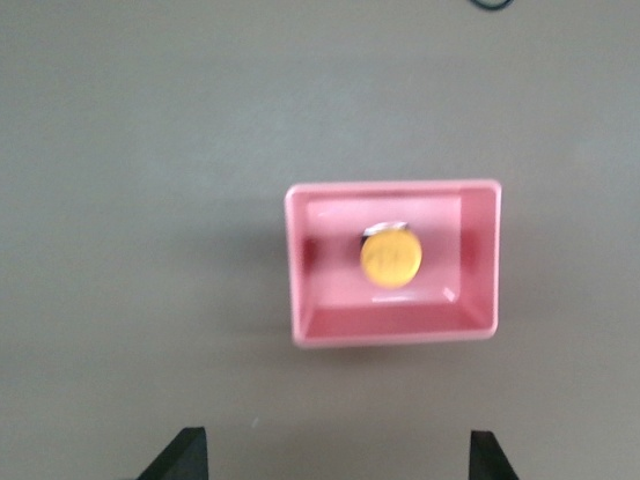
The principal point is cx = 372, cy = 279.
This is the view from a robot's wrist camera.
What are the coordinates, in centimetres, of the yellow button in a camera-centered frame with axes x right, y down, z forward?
[1.2, -1.8, 29.4]
